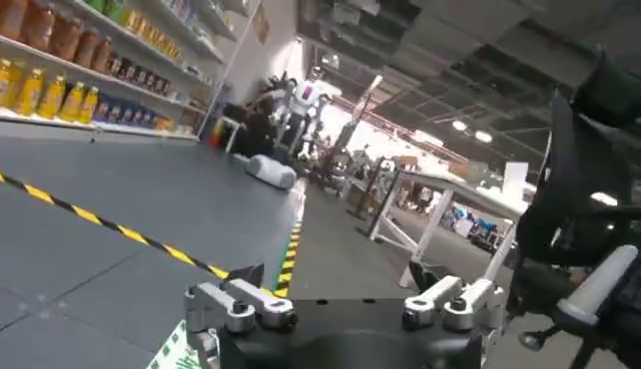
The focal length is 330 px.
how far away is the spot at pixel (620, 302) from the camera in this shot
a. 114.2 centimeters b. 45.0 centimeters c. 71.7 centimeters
c
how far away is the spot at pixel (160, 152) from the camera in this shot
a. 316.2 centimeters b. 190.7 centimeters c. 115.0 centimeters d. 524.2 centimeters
a
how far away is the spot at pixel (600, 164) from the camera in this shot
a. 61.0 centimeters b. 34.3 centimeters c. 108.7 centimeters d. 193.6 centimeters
c
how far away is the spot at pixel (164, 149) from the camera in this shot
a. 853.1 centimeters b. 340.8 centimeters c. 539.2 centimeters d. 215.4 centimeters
b
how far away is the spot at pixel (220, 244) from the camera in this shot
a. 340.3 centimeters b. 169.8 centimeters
b
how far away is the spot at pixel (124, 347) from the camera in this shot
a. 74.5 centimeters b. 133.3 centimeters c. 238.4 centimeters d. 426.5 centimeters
a
